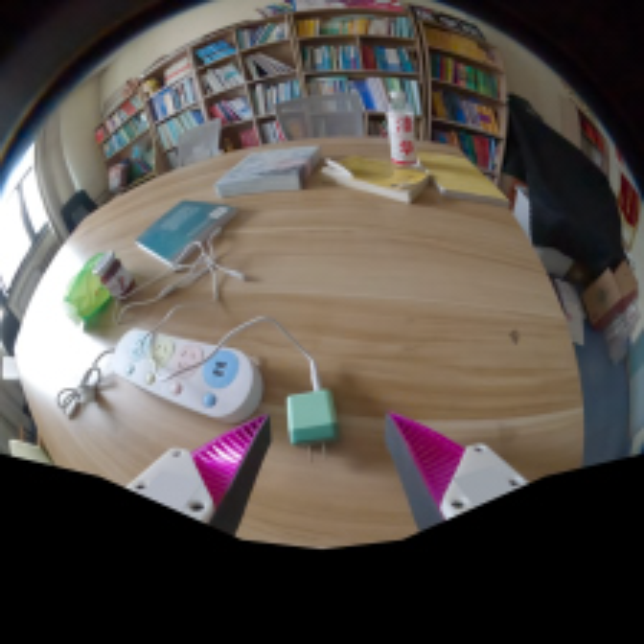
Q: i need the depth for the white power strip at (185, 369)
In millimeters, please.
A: approximately 229 mm
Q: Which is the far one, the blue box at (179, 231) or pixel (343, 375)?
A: the blue box at (179, 231)
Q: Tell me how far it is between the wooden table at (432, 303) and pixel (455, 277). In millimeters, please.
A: approximately 62 mm
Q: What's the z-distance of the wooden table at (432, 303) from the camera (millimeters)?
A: approximately 279 mm
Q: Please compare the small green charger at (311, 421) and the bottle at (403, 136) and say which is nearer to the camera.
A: the small green charger
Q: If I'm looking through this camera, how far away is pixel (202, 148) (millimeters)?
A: approximately 1415 mm
